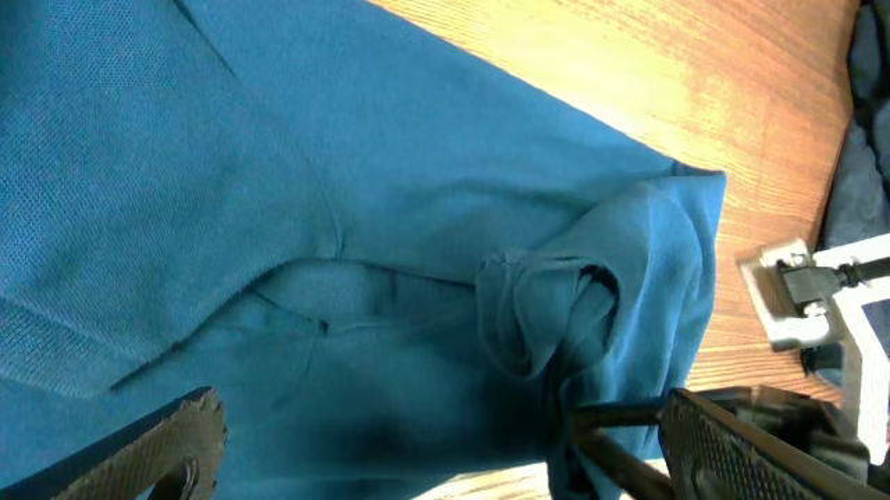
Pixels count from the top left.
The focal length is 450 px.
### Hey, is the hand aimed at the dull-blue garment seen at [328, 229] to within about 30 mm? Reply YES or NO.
NO

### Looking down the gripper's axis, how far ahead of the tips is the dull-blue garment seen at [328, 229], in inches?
4.0

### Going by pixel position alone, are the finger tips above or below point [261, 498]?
above

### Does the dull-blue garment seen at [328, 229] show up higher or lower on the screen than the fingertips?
higher

